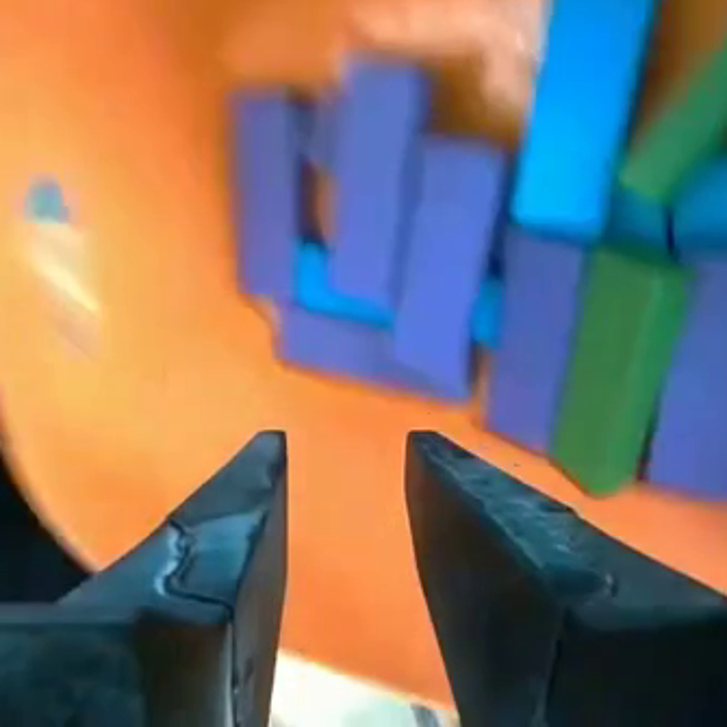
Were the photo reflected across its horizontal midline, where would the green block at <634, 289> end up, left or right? Right
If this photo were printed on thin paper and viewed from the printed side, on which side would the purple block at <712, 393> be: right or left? Right
